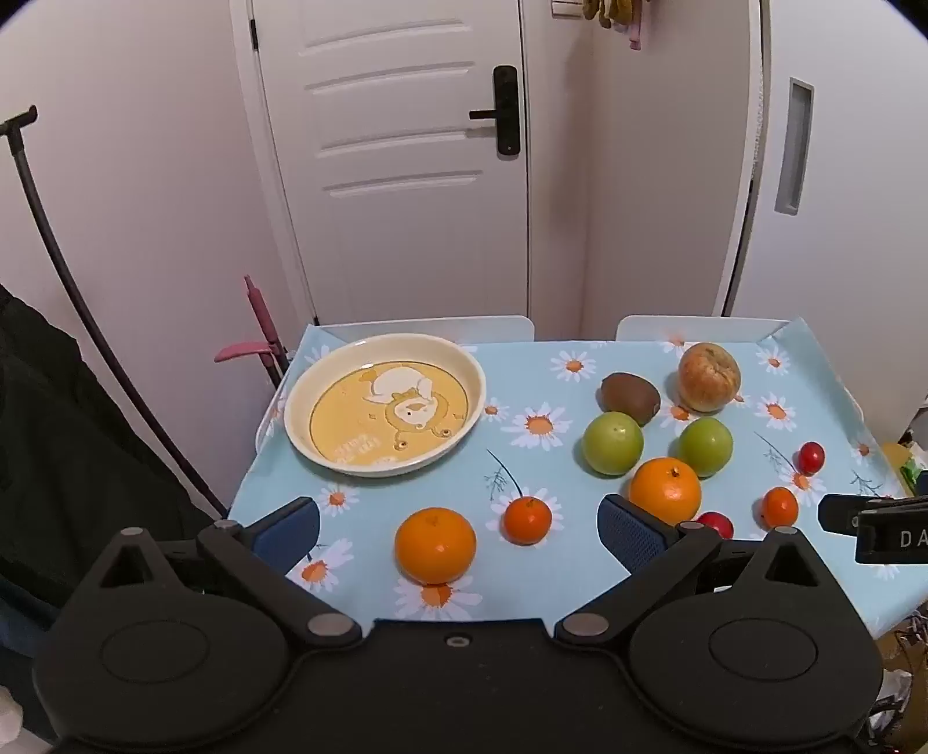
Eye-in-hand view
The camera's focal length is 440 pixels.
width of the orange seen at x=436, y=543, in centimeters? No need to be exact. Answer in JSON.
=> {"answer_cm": 6}
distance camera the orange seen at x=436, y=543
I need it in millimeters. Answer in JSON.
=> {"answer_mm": 286}
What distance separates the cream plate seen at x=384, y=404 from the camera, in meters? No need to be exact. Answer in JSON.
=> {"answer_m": 0.45}
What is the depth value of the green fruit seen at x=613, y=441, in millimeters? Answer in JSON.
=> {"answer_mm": 339}
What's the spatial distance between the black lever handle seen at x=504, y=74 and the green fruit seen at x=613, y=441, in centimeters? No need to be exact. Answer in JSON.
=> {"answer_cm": 110}
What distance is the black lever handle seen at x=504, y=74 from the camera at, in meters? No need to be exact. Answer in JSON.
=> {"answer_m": 0.93}
